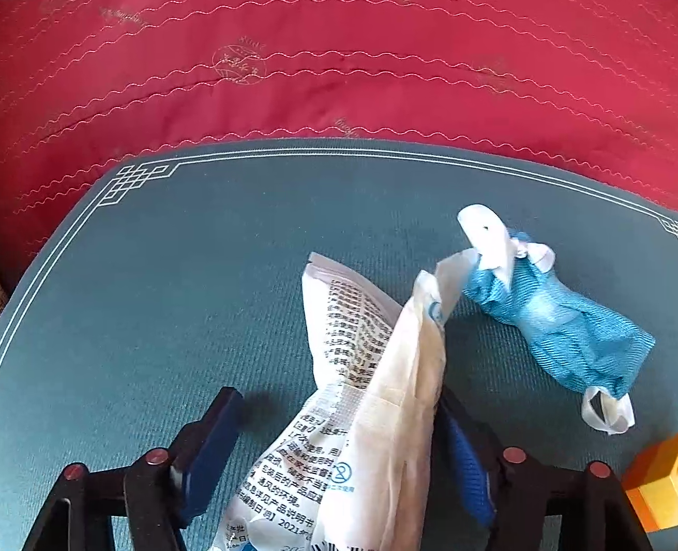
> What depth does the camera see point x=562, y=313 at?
Its depth is about 106 millimeters.
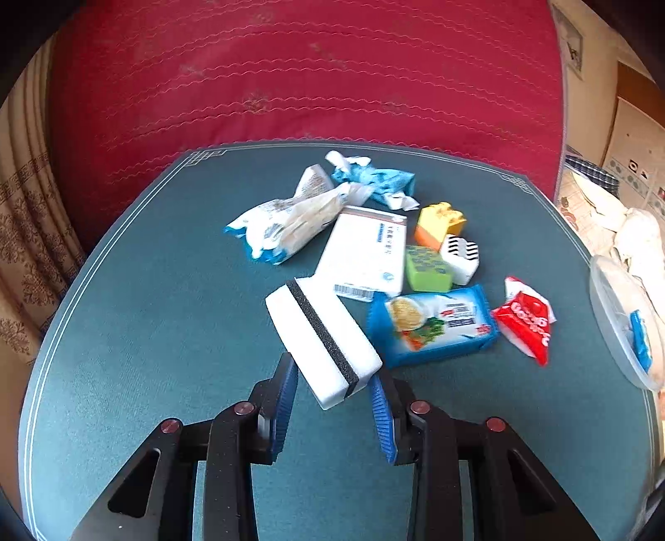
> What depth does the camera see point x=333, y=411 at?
Its depth is about 142 millimeters.
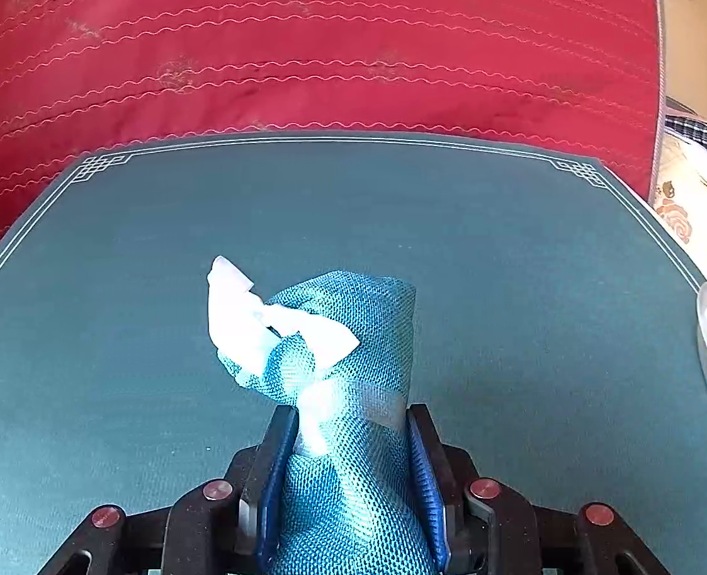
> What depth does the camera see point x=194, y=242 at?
Its depth is about 288 millimeters.
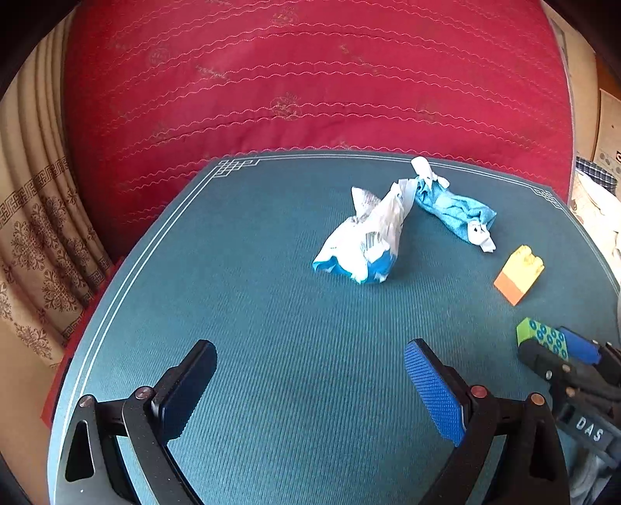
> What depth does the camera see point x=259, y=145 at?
Its depth is about 469 millimeters.
